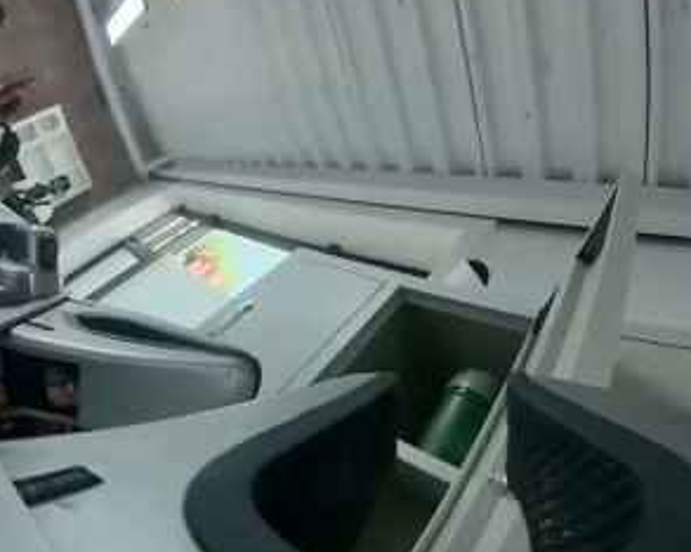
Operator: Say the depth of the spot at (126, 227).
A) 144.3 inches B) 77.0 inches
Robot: A
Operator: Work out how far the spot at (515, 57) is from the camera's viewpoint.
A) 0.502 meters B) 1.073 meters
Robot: B
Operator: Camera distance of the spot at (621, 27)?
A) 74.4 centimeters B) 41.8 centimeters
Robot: A
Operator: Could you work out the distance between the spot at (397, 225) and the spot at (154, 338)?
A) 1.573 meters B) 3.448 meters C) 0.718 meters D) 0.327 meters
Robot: A
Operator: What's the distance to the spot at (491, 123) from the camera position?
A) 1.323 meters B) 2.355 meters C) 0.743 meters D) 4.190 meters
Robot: A
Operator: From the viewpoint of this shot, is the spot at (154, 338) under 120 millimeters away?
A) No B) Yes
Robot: A
